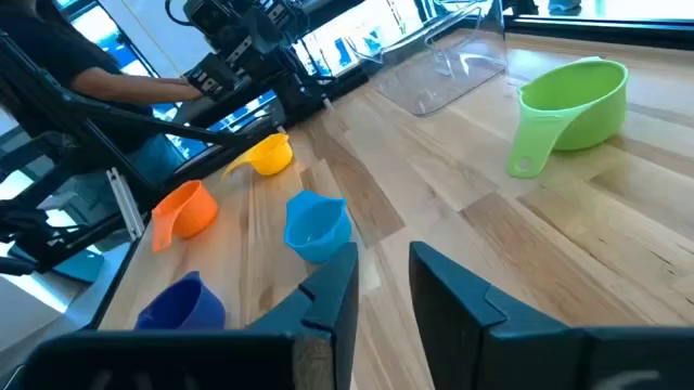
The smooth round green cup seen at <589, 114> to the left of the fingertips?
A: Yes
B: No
B
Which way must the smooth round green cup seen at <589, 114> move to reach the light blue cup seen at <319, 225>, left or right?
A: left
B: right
A
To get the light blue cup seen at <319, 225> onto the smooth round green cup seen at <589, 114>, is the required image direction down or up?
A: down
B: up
B
